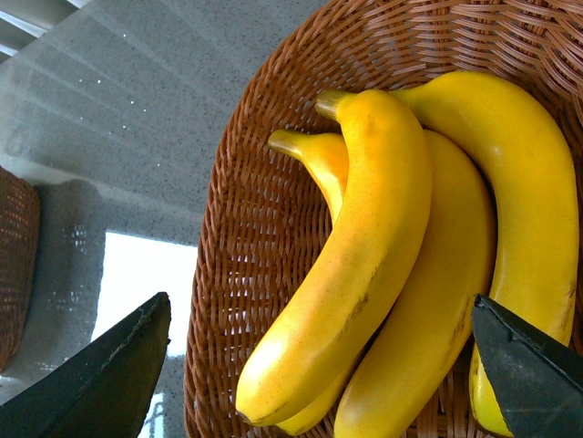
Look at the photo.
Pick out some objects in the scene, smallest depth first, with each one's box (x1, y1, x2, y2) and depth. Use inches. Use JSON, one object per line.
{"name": "yellow banana", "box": [236, 90, 432, 426], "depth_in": 6.1}
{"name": "yellow banana", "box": [391, 71, 578, 436], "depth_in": 6.3}
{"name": "yellow banana", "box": [334, 130, 496, 438], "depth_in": 6.5}
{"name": "yellow banana", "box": [276, 363, 354, 436], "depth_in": 7.0}
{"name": "yellow banana", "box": [268, 130, 348, 223], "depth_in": 8.5}
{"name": "brown wicker basket", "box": [185, 0, 583, 438], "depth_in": 10.3}
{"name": "brown wicker basket", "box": [0, 167, 40, 371], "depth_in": 18.5}

